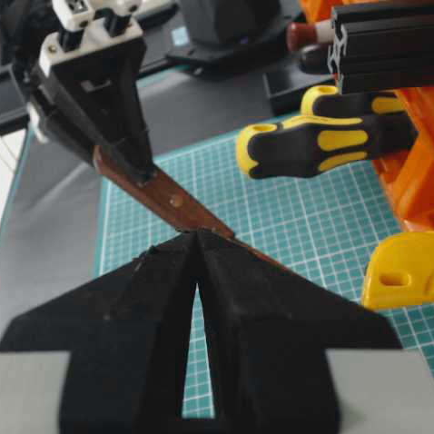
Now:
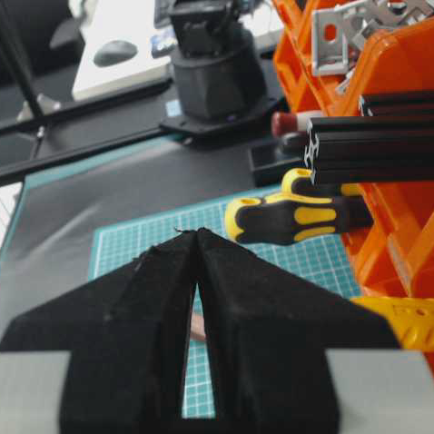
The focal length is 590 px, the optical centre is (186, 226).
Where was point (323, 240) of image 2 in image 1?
[351, 168]
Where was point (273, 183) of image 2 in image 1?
[293, 111]
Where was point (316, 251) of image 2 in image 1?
[343, 181]
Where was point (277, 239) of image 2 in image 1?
[298, 171]
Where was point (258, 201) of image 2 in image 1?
[273, 126]
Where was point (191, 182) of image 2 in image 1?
[203, 115]
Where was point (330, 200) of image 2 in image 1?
[360, 119]
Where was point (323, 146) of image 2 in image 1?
[353, 41]
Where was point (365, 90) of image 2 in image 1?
out of view
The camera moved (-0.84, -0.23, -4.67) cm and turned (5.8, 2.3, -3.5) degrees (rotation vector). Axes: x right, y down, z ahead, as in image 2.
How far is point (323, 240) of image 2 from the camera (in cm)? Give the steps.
Same point in image 1: (351, 168)
Lens distortion: small
With the camera's turn undone = (351, 168) rotated by (-5.8, -2.3, 3.5) degrees = (327, 237)
Disparity in x = 327 - 323 = 4 px, too small to triangulate
Estimated depth ≈ 57.0 cm
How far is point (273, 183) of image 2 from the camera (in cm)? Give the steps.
Same point in image 1: (293, 111)
Lens distortion: small
With the camera's turn undone = (293, 111) rotated by (-5.8, -2.3, 3.5) degrees = (272, 178)
Disparity in y = 178 - 183 = -5 px, too small to triangulate
Estimated depth ≈ 65.8 cm
